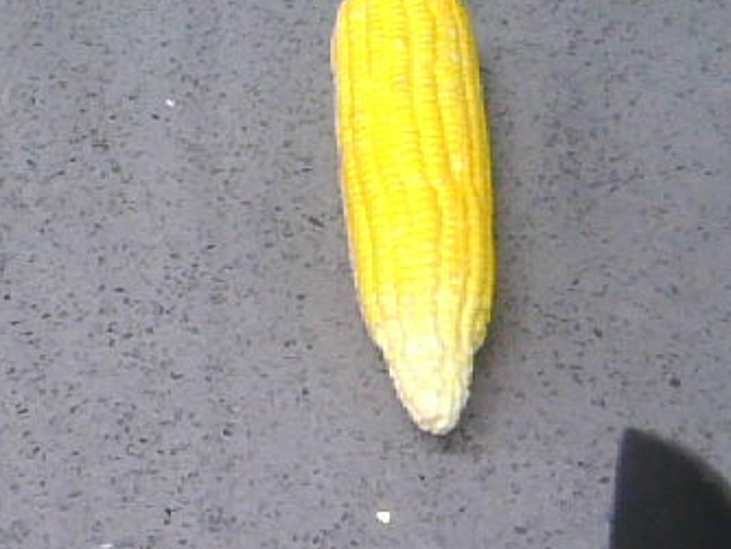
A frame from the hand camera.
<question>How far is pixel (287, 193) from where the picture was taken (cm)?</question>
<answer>approx. 37.9 centimeters</answer>
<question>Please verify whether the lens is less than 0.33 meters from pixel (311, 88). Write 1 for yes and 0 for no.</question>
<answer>0</answer>
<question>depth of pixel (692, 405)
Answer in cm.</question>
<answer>approx. 33.6 centimeters</answer>
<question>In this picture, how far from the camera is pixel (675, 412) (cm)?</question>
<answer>approx. 33.4 centimeters</answer>
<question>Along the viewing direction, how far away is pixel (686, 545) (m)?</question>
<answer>approx. 0.102 meters</answer>
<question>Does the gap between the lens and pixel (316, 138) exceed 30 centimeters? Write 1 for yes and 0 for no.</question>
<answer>1</answer>
